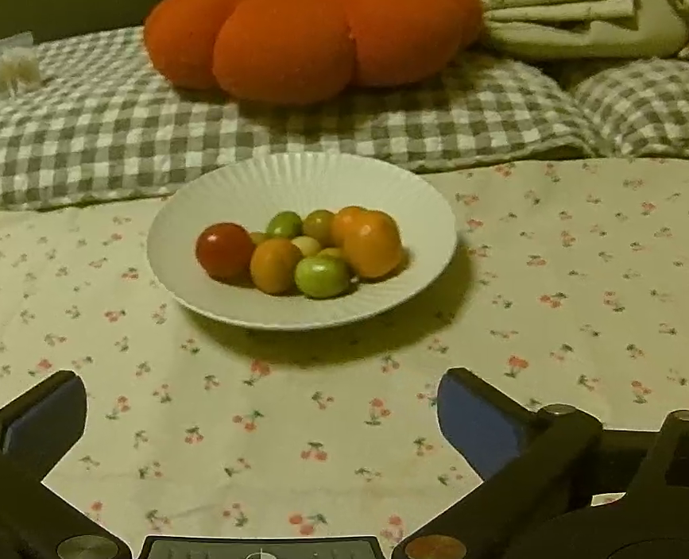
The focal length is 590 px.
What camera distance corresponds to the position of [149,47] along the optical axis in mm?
538

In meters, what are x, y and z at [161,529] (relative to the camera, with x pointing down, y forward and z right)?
(0.123, 0.261, -0.085)

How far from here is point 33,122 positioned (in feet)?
1.791

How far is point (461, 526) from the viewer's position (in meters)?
0.067

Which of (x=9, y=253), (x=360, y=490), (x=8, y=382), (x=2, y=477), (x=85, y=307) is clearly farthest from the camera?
(x=9, y=253)

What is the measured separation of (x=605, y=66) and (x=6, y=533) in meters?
0.729

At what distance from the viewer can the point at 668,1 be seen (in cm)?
56.1

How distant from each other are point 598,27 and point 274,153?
405mm

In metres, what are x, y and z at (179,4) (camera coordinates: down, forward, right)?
(-0.278, 0.536, -0.162)

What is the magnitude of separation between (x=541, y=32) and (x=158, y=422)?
1.921 ft

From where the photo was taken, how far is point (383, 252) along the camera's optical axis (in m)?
0.369

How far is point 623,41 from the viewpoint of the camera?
23.15 inches

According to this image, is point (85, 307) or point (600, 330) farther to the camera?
point (85, 307)

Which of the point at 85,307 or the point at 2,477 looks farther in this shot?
the point at 85,307

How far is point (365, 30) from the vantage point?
0.488 metres

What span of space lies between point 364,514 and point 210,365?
0.458ft

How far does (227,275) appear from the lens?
0.382 m
